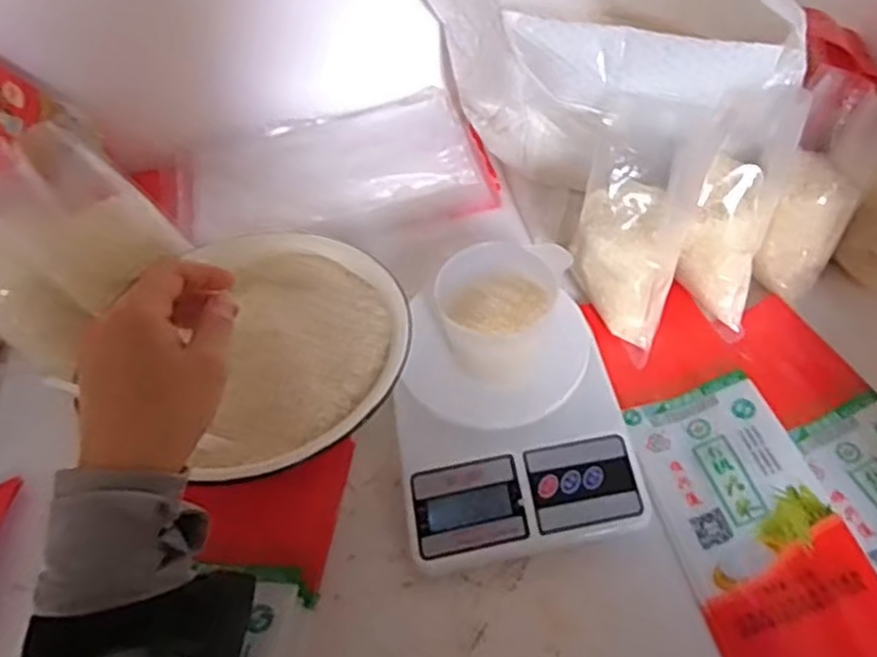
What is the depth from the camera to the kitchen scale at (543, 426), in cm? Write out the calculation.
Edge pixels: (425, 293), (425, 571)
Physical span across the view ~ 19.3 cm
Apparent span = 571 - 293 = 278 px
Focal length ~ 750 px
Depth = focal length * physical span / apparent span = 750 * 19.3 / 278 = 52.1 cm
